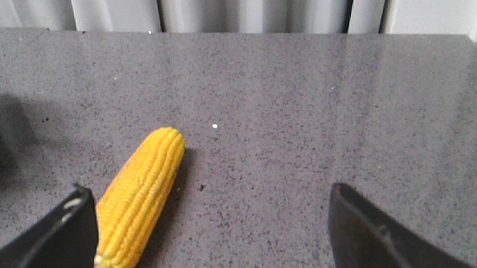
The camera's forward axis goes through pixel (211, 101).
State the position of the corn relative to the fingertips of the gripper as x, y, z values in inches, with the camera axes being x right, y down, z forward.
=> -2.5, 2.0, 8.1
